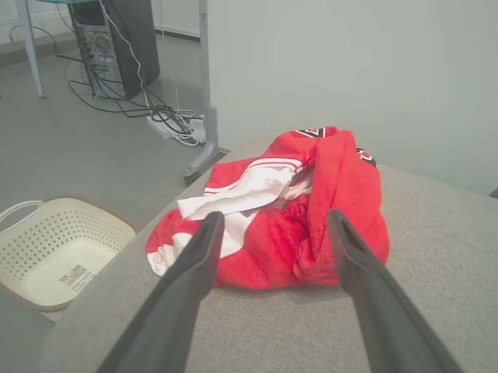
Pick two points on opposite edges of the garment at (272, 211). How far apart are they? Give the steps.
True span: about 23.3 cm
Edge pixels: (157, 225), (380, 200)
Apparent span = sqrt((380 - 157)^2 + (225 - 200)^2) = 224 px
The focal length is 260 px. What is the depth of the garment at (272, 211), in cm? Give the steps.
Distance from the camera = focal length * true span / apparent span = 260 * 23.3 / 224 = 27.0 cm
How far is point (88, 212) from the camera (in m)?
0.598
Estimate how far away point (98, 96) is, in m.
1.410
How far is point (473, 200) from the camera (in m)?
0.407
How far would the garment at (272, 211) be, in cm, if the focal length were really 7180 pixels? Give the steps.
Distance from the camera = focal length * true span / apparent span = 7180 * 23.3 / 224 = 746.8 cm
